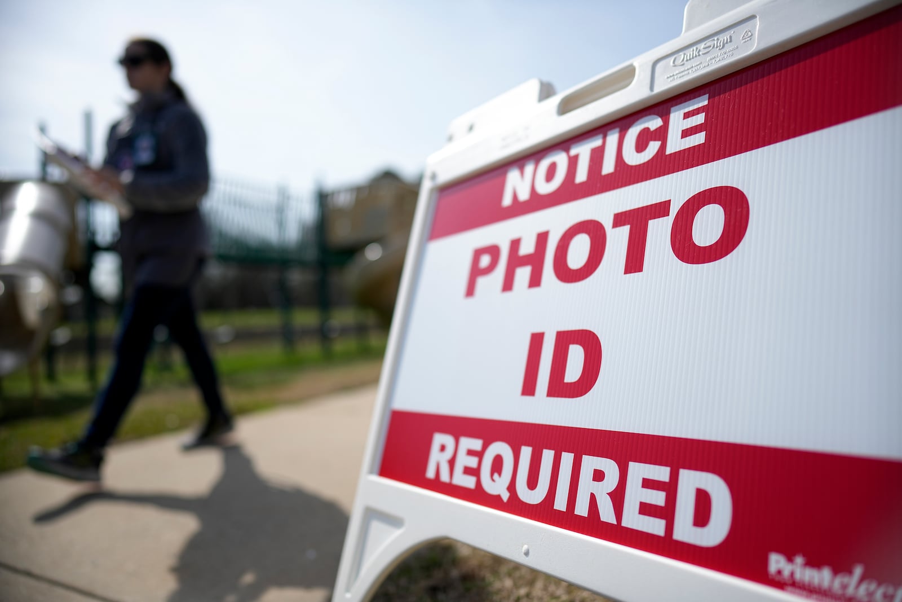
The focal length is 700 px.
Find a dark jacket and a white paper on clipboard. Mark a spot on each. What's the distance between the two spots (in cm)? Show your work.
Dark jacket: at (162, 189), depth ≈ 250.3 cm
White paper on clipboard: at (81, 175), depth ≈ 235.9 cm
Gap across the image ≈ 21.4 cm
Depth gap = 250.3 - 235.9 = 14.4 cm
Straight-line distance = √(gap across the image² + depth gap²) = √(21.4² + 14.4²) = 25.8 cm
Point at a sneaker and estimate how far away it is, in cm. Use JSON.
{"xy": [67, 461], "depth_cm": 234.9}
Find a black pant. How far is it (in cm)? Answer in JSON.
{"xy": [136, 355], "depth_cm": 249.3}
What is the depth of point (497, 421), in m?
1.46
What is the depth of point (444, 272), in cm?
167.5
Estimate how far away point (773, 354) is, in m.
1.17
